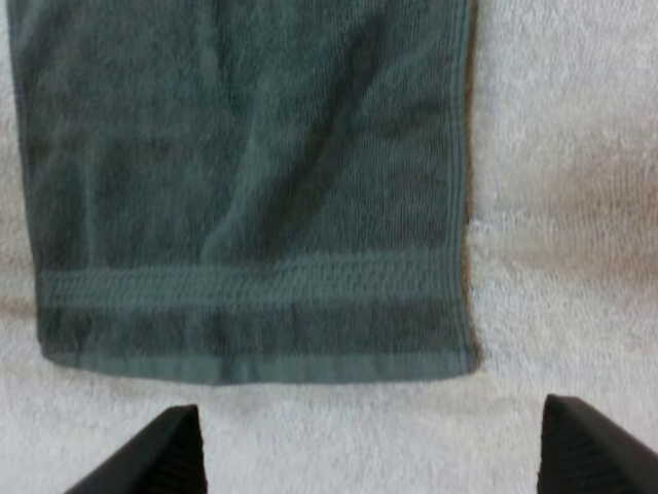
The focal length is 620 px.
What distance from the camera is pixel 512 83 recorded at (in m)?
0.292

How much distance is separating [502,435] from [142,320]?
0.226m

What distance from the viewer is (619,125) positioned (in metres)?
0.277

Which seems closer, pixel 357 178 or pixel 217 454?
pixel 357 178

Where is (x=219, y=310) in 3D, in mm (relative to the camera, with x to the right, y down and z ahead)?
(-70, 32, 373)

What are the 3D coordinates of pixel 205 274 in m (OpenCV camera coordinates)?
(-0.078, 0.010, 0.374)

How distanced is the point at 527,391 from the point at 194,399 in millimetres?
200

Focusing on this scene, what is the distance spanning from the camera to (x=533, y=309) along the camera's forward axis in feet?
0.997

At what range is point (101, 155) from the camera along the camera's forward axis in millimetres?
390

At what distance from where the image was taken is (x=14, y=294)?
437 millimetres

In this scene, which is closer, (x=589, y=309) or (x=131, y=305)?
(x=589, y=309)

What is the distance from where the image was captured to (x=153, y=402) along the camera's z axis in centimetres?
40.3

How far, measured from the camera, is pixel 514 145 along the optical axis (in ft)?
0.969

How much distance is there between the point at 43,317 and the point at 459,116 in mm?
305

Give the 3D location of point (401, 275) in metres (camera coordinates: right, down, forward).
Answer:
(0.034, 0.010, 0.327)

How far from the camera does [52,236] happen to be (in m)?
0.414

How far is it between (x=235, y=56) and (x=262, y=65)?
0.017 m

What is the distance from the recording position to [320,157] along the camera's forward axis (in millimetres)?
333

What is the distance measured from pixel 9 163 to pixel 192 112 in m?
0.150

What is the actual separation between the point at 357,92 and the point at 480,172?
0.075m

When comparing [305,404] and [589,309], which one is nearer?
[589,309]
